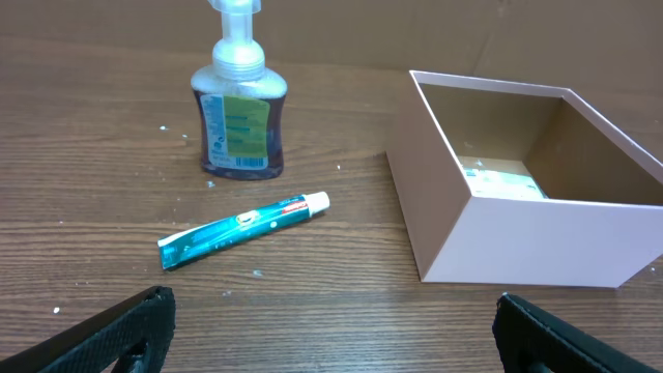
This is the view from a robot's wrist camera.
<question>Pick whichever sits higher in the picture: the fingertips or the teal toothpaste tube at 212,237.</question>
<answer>the teal toothpaste tube at 212,237</answer>
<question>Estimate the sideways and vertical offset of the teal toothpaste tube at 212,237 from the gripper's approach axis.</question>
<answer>96 millimeters left, 83 millimeters down</answer>
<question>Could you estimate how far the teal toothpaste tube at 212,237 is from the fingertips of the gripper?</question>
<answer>199 millimeters</answer>
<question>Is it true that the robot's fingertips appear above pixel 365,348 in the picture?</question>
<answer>yes</answer>
